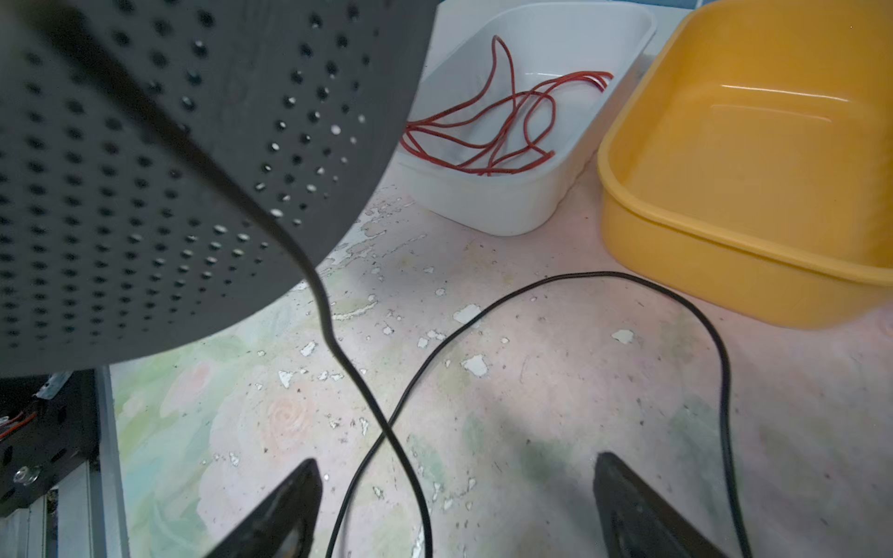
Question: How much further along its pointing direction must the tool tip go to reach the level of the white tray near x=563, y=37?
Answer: Roughly 34.2 cm.

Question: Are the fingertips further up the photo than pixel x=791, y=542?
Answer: Yes.

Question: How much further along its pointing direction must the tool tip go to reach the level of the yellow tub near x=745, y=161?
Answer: Roughly 19.7 cm.

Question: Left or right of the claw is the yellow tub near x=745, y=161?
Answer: Going by the photo, right.

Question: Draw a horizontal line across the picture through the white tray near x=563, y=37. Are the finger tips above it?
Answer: No.

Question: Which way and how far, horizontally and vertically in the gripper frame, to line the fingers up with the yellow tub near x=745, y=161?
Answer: Move the gripper 23.0 cm to the right and 6.3 cm up.

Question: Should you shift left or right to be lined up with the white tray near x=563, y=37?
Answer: Should be right.

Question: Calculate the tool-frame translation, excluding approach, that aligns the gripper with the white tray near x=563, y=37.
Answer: Aligning the claw with the white tray near x=563, y=37 in the gripper's frame takes 11.8 cm to the right and 16.2 cm up.

